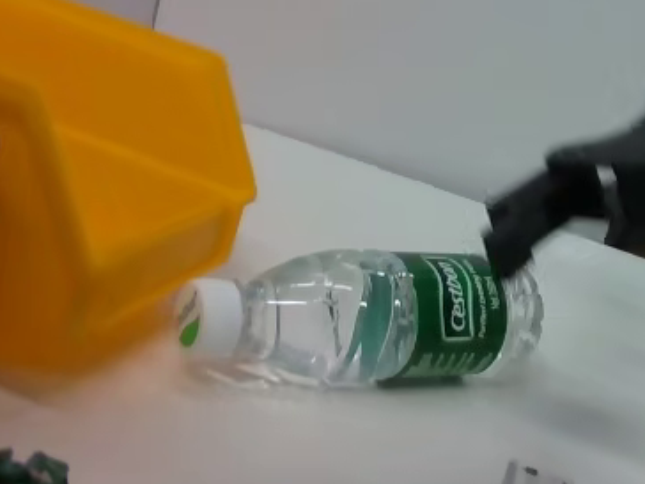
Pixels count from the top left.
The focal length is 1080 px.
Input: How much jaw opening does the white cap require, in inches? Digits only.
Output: 1.1
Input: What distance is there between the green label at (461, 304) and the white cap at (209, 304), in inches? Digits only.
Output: 4.7
